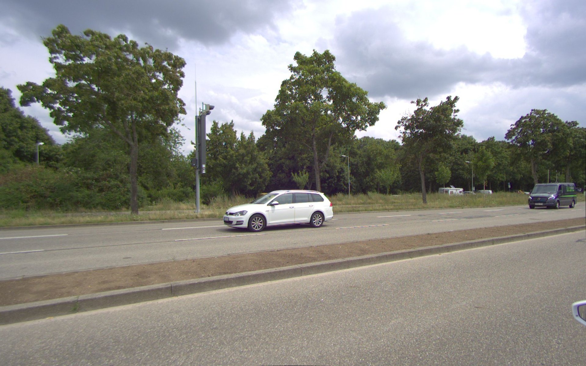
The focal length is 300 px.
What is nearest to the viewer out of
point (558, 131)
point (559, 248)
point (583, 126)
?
point (559, 248)

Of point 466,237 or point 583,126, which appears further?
point 583,126

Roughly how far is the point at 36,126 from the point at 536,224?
4560cm

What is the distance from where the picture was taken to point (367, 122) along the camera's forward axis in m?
22.1

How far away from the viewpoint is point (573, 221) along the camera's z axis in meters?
11.7

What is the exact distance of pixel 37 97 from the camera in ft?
49.2

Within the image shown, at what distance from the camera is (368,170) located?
5348 cm

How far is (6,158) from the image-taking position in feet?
93.3

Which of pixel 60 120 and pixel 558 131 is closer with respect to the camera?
pixel 60 120

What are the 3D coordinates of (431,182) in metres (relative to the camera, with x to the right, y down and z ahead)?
(31.92, -0.55, 70.23)

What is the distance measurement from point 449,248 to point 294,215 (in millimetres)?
5791

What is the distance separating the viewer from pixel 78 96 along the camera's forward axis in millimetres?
13307

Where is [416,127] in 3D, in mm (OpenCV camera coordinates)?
(10789, -4937, 26702)

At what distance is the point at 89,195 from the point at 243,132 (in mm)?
20592

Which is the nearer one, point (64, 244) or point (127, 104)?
point (64, 244)

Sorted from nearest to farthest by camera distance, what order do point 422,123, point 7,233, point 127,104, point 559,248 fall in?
point 559,248 → point 7,233 → point 127,104 → point 422,123

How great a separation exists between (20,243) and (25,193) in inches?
524

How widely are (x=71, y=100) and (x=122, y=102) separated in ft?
17.8

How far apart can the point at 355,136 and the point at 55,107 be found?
63.5 ft

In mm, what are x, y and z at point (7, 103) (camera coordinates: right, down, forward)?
(-32073, -8779, 33450)

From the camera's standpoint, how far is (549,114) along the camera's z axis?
1605 inches

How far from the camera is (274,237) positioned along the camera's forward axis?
8.69 metres

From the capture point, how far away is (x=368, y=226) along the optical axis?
11.3 m
